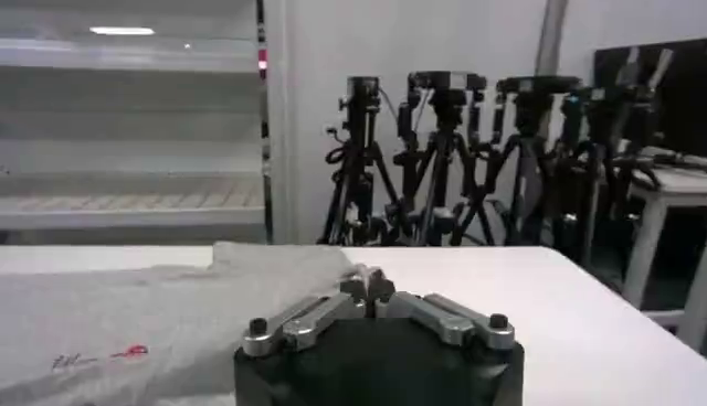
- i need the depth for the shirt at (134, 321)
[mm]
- About 382 mm
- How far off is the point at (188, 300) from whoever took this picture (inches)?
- About 16.7 in
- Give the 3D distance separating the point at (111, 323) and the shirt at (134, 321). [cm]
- About 2.2 cm
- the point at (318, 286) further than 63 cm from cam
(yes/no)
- No
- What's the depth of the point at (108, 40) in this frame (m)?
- About 1.121 m
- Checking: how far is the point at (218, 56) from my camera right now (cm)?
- About 83.6 cm
